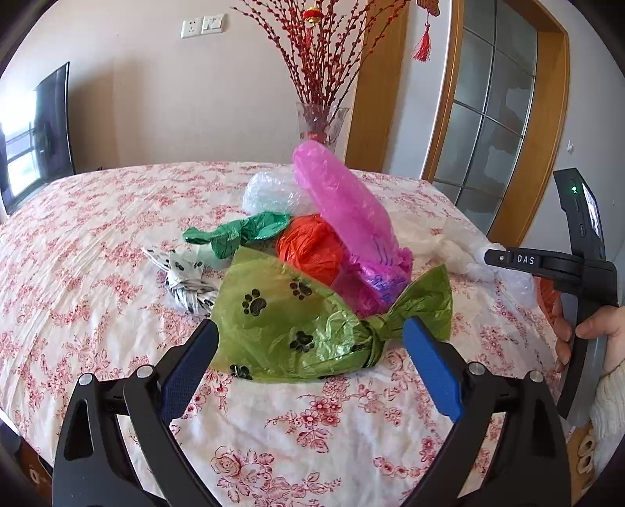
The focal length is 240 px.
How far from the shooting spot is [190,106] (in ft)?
2.37

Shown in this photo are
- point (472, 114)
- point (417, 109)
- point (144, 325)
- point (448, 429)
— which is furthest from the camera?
point (472, 114)

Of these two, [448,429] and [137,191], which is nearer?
[448,429]

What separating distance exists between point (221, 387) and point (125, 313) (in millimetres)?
112

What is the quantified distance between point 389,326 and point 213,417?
13.2 centimetres

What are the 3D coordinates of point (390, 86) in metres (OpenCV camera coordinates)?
(0.293, -0.627, 0.708)

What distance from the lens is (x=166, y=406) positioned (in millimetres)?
56

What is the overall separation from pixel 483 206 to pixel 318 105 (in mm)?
1532

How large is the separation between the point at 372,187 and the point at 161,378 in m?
0.46

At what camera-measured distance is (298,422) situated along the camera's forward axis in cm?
12.2

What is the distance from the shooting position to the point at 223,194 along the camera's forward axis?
0.36m

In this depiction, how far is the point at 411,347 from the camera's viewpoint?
10.0 centimetres

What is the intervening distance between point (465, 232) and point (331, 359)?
0.786 feet

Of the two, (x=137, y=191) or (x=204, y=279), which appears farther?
(x=137, y=191)

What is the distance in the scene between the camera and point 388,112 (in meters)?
0.78

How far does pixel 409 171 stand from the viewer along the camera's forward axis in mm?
950

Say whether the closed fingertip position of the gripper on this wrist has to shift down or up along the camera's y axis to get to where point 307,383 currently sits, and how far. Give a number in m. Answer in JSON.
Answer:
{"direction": "down", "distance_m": 0.053}

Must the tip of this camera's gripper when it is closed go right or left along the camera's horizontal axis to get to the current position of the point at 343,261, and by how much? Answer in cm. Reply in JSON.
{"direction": "right", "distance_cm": 2.5}

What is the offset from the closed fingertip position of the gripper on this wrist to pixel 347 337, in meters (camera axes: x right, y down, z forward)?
(0.024, 0.021, 0.021)

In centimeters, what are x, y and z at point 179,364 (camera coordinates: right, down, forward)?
(-4.8, 4.0, 7.2)

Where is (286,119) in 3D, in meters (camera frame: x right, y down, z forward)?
(-0.094, -0.507, 0.808)

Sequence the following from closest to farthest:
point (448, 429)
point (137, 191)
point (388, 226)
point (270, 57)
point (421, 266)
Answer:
point (448, 429), point (388, 226), point (421, 266), point (137, 191), point (270, 57)

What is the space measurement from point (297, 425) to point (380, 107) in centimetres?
96.0

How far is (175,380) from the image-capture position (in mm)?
66

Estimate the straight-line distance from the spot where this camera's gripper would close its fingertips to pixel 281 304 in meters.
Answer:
0.03

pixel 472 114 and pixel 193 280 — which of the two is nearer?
pixel 193 280

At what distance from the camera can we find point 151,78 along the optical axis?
60.5 cm
